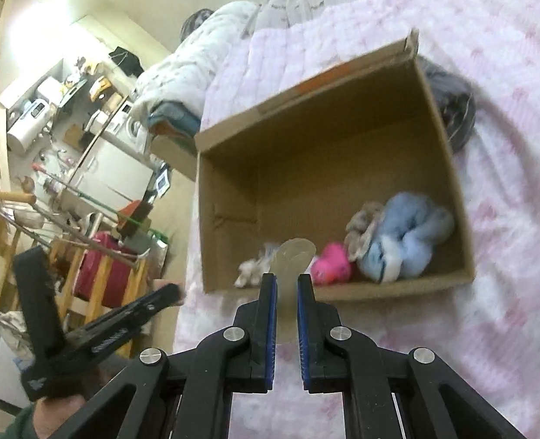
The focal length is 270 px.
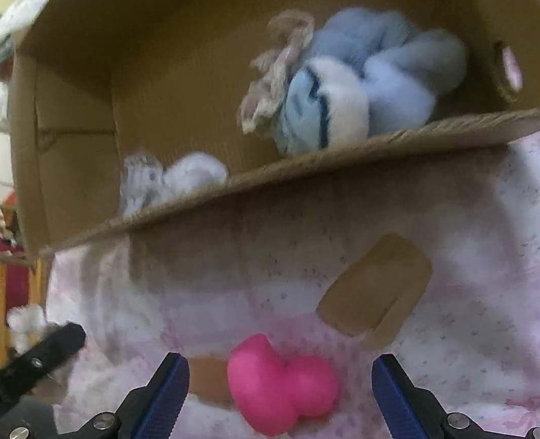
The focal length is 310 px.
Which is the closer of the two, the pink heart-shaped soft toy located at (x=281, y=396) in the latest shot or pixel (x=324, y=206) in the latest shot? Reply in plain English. Between pixel (x=324, y=206) in the latest shot and the pink heart-shaped soft toy located at (x=281, y=396) in the latest shot, the nearer to the camera turns out to be the pink heart-shaped soft toy located at (x=281, y=396) in the latest shot.
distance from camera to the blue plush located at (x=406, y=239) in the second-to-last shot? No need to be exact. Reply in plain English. Measured from the camera, the blue plush located at (x=406, y=239) in the second-to-last shot is 0.22 m away.
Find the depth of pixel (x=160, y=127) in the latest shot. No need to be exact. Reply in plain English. The depth at pixel (x=160, y=127) in the latest shot is 0.23 m.
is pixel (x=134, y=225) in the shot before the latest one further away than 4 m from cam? No.
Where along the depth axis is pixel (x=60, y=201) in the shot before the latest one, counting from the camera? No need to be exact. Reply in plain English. The depth at pixel (x=60, y=201) in the shot before the latest one is 2.07 m.
